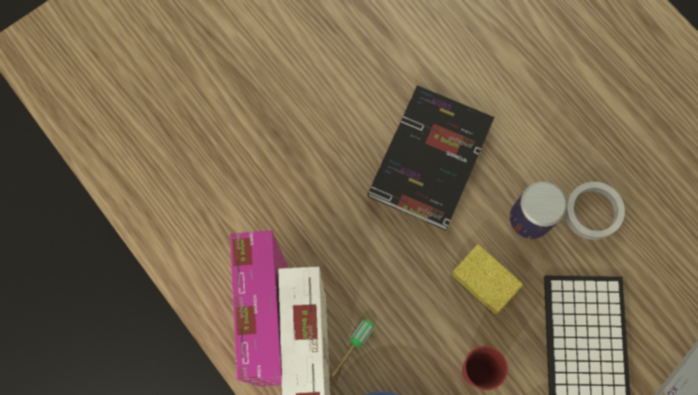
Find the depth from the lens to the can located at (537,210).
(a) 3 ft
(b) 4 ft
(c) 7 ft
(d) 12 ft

(b) 4 ft

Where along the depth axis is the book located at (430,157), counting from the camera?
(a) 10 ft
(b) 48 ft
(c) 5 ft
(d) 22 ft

(c) 5 ft

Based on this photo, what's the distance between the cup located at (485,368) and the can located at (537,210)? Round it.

1 ft

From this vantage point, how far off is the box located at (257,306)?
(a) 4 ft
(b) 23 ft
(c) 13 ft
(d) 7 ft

(a) 4 ft

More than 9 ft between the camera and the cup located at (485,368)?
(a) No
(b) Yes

(a) No

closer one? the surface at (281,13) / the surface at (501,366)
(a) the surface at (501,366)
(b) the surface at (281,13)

(a) the surface at (501,366)

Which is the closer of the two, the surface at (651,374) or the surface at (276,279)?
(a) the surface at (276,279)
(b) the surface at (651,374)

(a) the surface at (276,279)

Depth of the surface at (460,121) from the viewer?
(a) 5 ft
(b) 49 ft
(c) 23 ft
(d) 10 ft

(a) 5 ft

